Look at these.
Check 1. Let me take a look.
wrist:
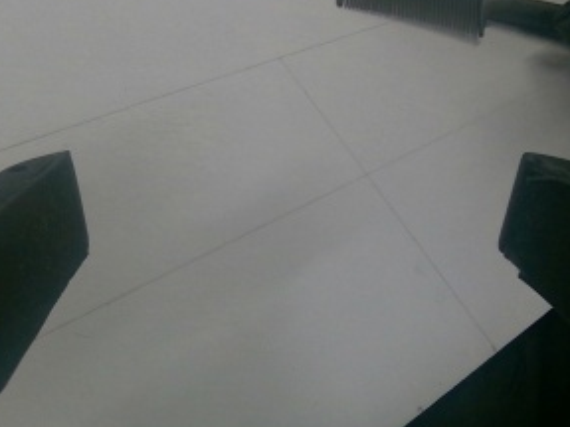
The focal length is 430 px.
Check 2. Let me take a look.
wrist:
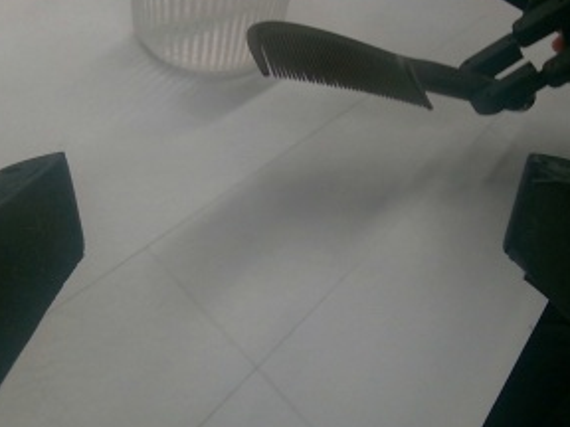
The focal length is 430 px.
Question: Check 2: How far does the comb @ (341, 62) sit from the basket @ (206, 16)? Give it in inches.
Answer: 4.6

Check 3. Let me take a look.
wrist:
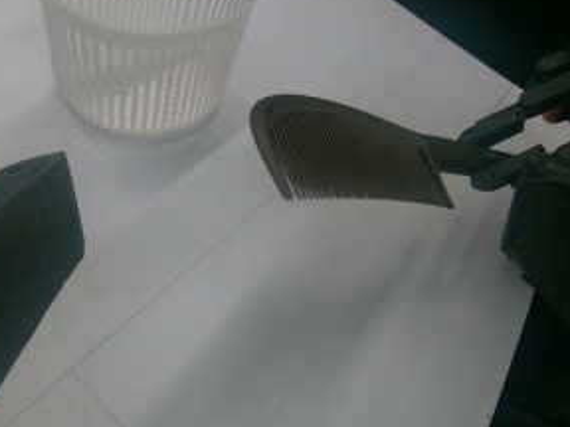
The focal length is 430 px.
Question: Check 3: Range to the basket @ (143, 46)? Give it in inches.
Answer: 9.0

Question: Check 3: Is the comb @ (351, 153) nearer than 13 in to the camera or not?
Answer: Yep.

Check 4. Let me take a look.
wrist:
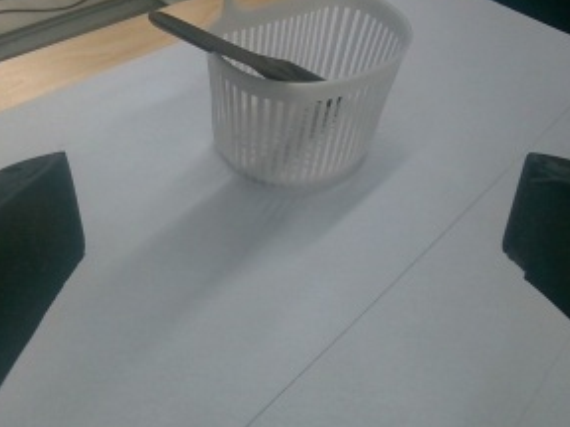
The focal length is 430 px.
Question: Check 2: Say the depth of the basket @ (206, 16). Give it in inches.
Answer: 11.4

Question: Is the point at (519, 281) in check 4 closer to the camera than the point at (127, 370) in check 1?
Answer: Nope.

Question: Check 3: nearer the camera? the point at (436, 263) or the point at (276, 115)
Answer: point at (276, 115)

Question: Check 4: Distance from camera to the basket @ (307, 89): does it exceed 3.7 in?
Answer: Yep.

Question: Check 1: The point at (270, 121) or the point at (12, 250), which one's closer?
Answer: point at (12, 250)

